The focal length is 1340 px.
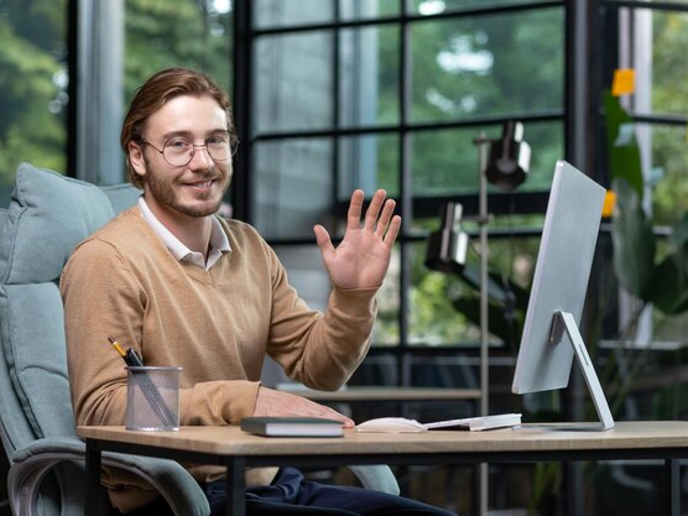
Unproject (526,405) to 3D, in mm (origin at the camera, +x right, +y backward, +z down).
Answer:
(609, -4456, 491)

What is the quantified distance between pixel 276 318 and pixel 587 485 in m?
2.24

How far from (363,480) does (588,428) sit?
511 millimetres

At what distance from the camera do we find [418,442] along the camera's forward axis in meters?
1.64

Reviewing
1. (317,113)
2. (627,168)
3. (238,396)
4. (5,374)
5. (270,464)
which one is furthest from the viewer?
(317,113)

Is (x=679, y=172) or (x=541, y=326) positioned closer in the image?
(x=541, y=326)

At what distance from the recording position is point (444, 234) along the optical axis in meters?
4.16

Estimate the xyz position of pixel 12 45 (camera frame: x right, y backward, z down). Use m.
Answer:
(-1.50, -6.06, -0.96)

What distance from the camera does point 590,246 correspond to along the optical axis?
2.27m

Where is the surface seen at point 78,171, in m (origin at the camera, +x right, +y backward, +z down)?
(-1.09, -5.51, -0.36)

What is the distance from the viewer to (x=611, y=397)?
435 cm

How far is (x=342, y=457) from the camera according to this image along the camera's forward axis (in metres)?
1.61

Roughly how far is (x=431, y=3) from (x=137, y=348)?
3.00m

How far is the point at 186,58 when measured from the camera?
226 inches

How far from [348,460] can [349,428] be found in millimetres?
274

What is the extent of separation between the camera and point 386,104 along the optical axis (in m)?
4.91

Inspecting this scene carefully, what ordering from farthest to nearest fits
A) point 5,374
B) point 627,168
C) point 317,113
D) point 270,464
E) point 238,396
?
point 317,113
point 627,168
point 5,374
point 238,396
point 270,464

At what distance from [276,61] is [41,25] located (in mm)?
1312

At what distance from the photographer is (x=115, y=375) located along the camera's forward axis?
6.44 feet

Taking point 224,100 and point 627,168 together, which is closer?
point 224,100

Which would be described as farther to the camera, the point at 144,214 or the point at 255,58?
the point at 255,58

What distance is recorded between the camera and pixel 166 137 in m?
2.17

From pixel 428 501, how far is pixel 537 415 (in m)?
0.72
